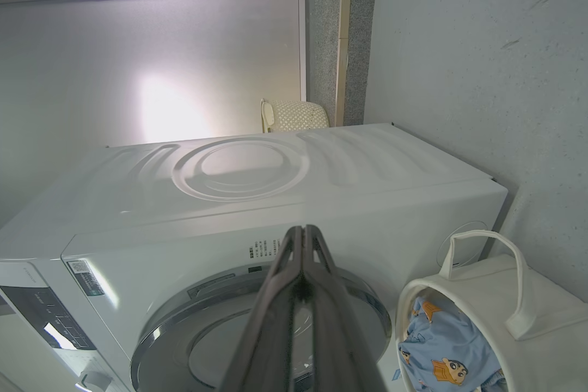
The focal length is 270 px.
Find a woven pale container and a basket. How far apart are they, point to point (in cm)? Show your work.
Woven pale container: pixel (298, 115), depth ≈ 102.7 cm
Basket: pixel (555, 321), depth ≈ 33.7 cm
Gap across the image ≈ 59.0 cm
Depth gap = 102.7 - 33.7 = 69.0 cm
Distance = sqrt(gap across the image^2 + depth gap^2) = sqrt(59.0^2 + 69.0^2) = 90.8 cm
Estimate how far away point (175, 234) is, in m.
0.364
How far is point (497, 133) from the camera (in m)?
0.509
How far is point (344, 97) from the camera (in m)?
0.993
